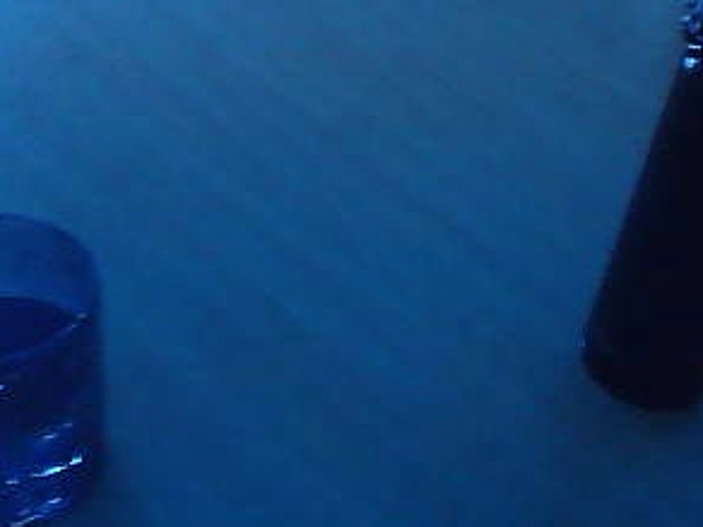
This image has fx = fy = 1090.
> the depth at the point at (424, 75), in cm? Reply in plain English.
Looking through the camera, the point at (424, 75) is about 70.6 centimeters away.
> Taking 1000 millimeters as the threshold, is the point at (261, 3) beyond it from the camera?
nope
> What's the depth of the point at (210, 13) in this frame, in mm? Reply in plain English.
The distance between the lens and the point at (210, 13) is 736 millimeters.
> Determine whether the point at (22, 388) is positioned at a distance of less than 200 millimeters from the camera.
nope
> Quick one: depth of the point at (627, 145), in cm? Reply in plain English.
Looking through the camera, the point at (627, 145) is about 67.0 centimeters away.
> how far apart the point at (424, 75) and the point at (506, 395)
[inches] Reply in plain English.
From the point at (424, 75) to the point at (506, 395) it is 10.7 inches.
